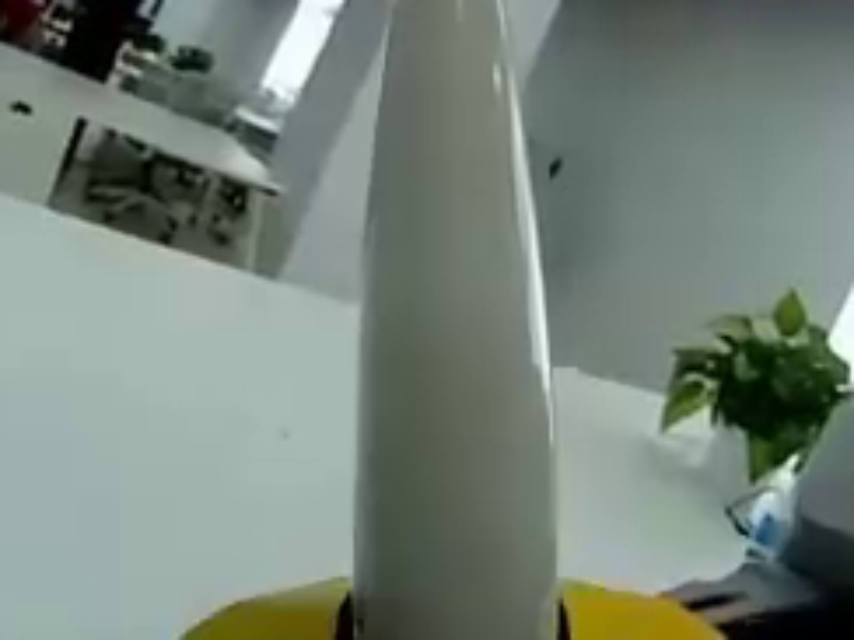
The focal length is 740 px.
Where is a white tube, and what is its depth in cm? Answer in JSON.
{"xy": [460, 442], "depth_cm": 9.1}
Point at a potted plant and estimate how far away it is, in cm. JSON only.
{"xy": [771, 375], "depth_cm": 115.8}
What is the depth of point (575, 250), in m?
3.64
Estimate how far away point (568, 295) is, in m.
3.57
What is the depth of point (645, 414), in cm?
161.8
